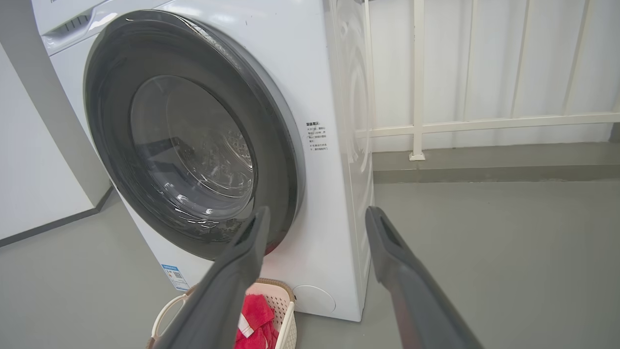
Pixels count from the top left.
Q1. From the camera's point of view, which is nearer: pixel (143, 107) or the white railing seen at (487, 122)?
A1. I'd say pixel (143, 107).

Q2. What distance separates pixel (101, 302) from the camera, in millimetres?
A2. That's 749 millimetres.

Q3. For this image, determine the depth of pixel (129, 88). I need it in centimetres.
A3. The depth is 42.8 centimetres.

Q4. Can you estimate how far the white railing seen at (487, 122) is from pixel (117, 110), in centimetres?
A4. Somewhere around 129.4 centimetres.

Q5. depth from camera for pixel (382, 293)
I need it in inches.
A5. Approximately 23.9 inches.

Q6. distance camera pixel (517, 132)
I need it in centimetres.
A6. That's 106.5 centimetres.

